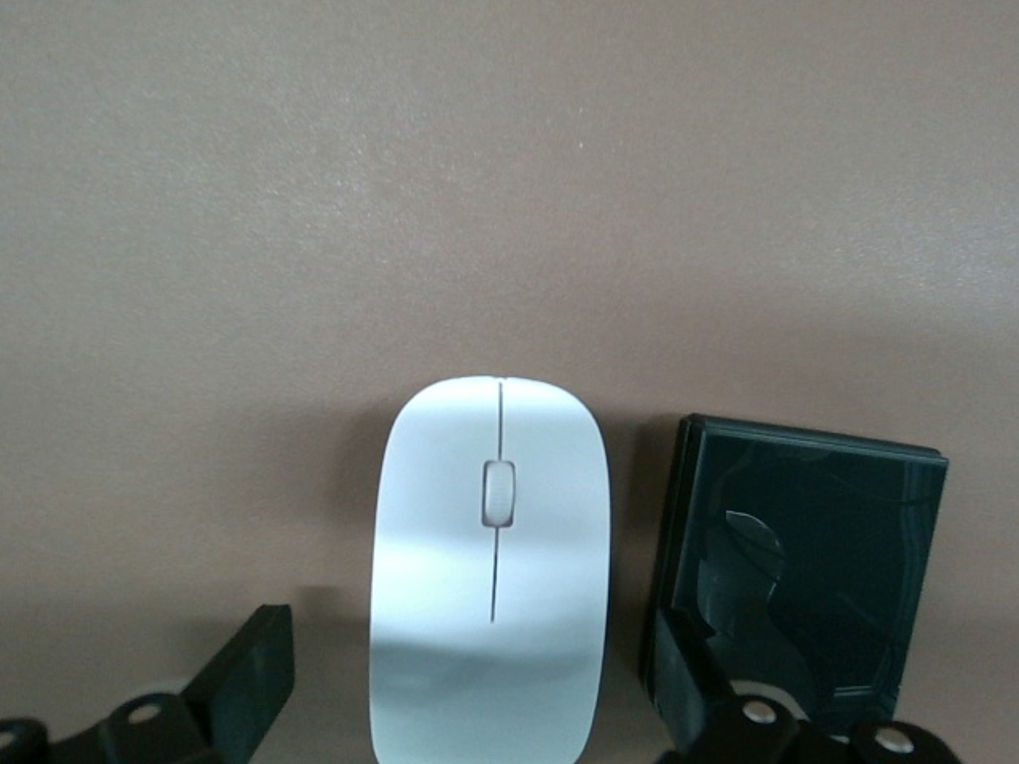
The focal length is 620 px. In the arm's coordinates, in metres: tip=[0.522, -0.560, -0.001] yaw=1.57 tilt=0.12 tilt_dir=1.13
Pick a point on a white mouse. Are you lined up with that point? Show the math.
White mouse: at (491, 567)
Where the gripper would land: (475, 622)
Offset right in the image ≈ 0.003 m
Offset up in the image ≈ 0.020 m
Image right, in the arm's axes = (cos(yaw), sin(yaw)) = (cos(1.57), sin(1.57)) = (0.001, 1.000)
Image up, in the arm's axes = (-sin(yaw), cos(yaw)) = (-1.000, 0.001)
Move = offset right × image right + offset up × image up = 0.003 × (0.001, 1.000) + 0.020 × (-1.000, 0.001) = (-0.020, 0.003) m
Goal = tip + move = (0.522, -0.560) + (-0.020, 0.003) = (0.502, -0.557) m
Distance to move = √((-0.020)² + 0.003²) = 0.02022 m
Lined up (within 0.02 m)? 0.02022 ≥ 0.02, so no
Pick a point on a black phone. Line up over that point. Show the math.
Black phone: at (804, 557)
Where the gripper would land: (475, 622)
Offset right in the image ≈ 0.086 m
Offset up in the image ≈ 0.017 m
Image right, in the arm's axes = (cos(yaw), sin(yaw)) = (cos(1.57), sin(1.57)) = (0.001, 1.000)
Image up, in the arm's axes = (-sin(yaw), cos(yaw)) = (-1.000, 0.001)
Move = offset right × image right + offset up × image up = 0.086 × (0.001, 1.000) + 0.017 × (-1.000, 0.001) = (-0.017, 0.086) m
Goal = tip + move = (0.522, -0.560) + (-0.017, 0.086) = (0.505, -0.474) m
Distance to move = √((-0.017)² + 0.086²) = 0.088 m
Lined up before the move (within 0.02 m)? 0.088 ≥ 0.02, so no
